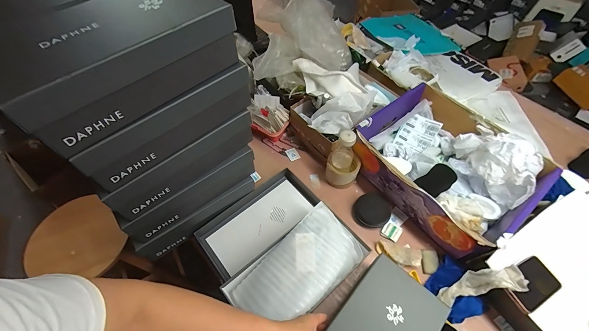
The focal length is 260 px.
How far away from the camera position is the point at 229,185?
0.64 m

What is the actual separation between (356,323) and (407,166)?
1.418 feet

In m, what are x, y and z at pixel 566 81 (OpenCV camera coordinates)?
(1.939, -0.603, 1.871)

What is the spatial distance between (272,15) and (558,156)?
101.2cm

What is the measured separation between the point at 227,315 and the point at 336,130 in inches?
20.06

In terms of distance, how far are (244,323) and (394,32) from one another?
1.29 meters

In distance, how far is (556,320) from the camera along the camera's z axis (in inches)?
21.49

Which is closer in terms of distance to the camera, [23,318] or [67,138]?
[23,318]

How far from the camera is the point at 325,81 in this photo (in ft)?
2.54

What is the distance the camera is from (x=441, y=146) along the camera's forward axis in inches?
31.11

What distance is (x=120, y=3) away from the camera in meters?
0.43

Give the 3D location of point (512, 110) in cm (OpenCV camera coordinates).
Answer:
(76.6, -19.3, 92.1)

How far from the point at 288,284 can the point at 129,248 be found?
554mm

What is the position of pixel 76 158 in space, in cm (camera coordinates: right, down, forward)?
(-28.6, -0.9, 34.5)

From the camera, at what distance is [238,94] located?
495mm

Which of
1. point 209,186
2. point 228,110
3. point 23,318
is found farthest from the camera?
point 209,186

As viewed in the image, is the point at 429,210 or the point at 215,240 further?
the point at 215,240

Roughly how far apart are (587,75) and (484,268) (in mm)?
2208

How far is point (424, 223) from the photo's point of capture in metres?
0.66

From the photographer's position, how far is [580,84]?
5.957 ft

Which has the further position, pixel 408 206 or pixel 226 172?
pixel 408 206

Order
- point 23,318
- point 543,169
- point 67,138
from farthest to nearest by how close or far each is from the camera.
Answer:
point 543,169 → point 67,138 → point 23,318

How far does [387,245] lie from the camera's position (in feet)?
2.16
